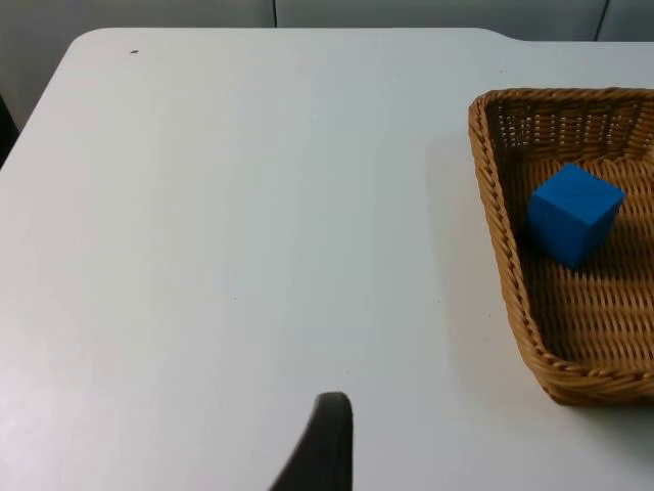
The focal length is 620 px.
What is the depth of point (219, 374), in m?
0.452
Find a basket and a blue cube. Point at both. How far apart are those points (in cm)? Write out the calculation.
Basket: pixel (582, 324), depth ~ 46.5 cm
Blue cube: pixel (573, 209), depth ~ 46.6 cm
Offset in the image plane ~ 8.5 cm
Depth offset = 46.6 - 46.5 = 0.1 cm
Distance = sqrt(offset in the image plane**2 + depth offset**2) = sqrt(8.5**2 + 0.1**2) = 8.5 cm
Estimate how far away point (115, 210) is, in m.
0.566
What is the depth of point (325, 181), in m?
0.586
